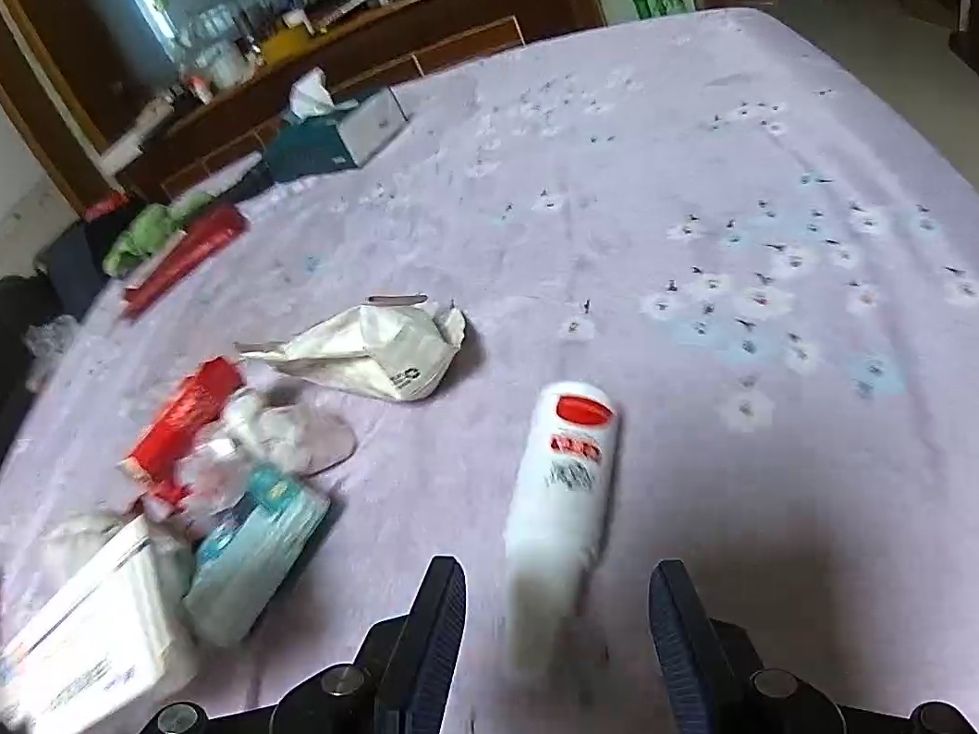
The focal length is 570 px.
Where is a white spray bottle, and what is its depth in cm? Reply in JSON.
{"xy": [566, 496], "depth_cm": 17.1}
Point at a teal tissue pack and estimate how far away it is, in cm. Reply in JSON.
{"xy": [261, 552], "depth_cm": 20.0}
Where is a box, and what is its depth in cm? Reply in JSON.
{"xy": [94, 644], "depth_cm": 11.9}
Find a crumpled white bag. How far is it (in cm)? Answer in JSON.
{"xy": [372, 348], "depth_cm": 23.0}
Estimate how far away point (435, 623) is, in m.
0.10
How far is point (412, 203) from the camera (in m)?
0.39
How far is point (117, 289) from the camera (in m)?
0.57
